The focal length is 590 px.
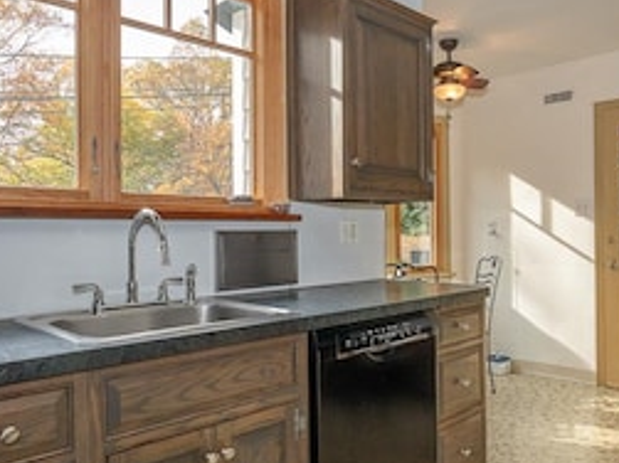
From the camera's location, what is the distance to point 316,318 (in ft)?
6.06

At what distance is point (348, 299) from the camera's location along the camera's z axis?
7.42 ft

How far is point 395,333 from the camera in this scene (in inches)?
82.8

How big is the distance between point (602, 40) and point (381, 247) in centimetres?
245

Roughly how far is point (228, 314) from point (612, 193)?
332 centimetres

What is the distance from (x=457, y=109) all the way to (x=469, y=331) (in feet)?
10.6

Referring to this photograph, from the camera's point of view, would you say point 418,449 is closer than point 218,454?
No

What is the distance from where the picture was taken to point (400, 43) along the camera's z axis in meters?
2.74

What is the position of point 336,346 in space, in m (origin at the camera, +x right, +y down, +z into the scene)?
(0.11, 0.37, 1.91)

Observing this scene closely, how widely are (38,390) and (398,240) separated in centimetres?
409

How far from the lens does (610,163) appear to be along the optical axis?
4.18 m

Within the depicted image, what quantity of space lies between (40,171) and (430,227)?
3817 millimetres

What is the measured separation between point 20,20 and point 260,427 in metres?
1.45

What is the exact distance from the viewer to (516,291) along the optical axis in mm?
4834

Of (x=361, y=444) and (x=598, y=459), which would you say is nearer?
(x=361, y=444)

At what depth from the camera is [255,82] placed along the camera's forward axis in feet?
8.55

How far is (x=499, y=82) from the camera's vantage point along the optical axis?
495cm

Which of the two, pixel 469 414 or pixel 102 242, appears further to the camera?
pixel 469 414

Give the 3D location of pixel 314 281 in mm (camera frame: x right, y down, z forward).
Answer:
(49, 234, 2723)

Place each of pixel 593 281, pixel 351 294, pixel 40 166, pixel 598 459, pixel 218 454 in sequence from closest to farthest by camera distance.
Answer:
pixel 218 454
pixel 40 166
pixel 351 294
pixel 598 459
pixel 593 281

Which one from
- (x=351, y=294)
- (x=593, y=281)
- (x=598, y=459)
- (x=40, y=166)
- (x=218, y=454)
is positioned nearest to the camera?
(x=218, y=454)

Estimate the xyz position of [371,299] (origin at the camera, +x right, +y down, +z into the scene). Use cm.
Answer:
(25, 26, 223)

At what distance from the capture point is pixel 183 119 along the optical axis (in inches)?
92.7
